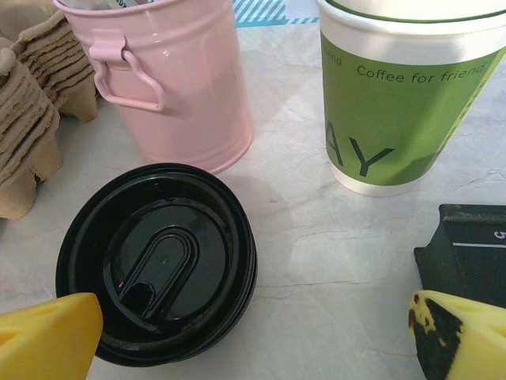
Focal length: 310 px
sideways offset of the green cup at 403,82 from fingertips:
right: 6 cm
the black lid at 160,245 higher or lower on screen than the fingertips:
higher
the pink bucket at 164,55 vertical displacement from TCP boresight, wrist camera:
up: 6 cm
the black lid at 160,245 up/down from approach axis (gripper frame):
down: 2 cm
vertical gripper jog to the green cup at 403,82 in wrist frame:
up: 6 cm
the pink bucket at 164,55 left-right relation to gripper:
left
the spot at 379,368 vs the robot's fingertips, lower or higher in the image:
lower
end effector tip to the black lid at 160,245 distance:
8 cm
